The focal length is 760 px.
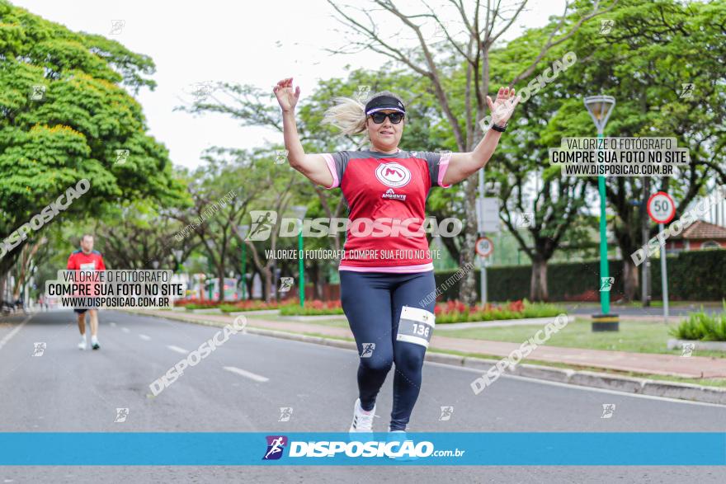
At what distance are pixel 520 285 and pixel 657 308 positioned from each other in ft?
51.2

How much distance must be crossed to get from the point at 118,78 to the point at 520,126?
53.1 ft

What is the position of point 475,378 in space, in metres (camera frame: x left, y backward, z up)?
(-1.39, -9.44, -1.69)

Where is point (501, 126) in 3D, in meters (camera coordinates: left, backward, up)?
(-0.73, -4.04, 0.61)

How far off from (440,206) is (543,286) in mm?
7028

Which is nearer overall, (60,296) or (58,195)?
(60,296)

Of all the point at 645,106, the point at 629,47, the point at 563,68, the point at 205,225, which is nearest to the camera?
the point at 563,68

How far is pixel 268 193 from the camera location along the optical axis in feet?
140

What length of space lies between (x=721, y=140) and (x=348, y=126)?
2544 cm

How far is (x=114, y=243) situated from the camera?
2386 inches

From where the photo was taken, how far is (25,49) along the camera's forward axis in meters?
26.9

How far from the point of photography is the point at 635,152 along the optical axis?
23250 mm

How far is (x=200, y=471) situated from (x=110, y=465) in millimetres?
619

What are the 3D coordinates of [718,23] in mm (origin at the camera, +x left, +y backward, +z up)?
(-8788, -18875, 5397)

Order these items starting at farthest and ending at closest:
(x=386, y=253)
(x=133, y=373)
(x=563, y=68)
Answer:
(x=563, y=68), (x=133, y=373), (x=386, y=253)

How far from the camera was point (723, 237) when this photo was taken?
4716 cm

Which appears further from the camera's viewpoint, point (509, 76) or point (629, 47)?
point (509, 76)

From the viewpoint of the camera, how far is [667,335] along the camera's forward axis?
13.7 m

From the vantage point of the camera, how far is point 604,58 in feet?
85.9

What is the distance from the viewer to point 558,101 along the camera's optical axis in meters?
30.0

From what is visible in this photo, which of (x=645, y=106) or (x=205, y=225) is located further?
(x=205, y=225)

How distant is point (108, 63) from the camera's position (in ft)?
99.2

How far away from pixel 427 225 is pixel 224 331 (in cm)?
1017
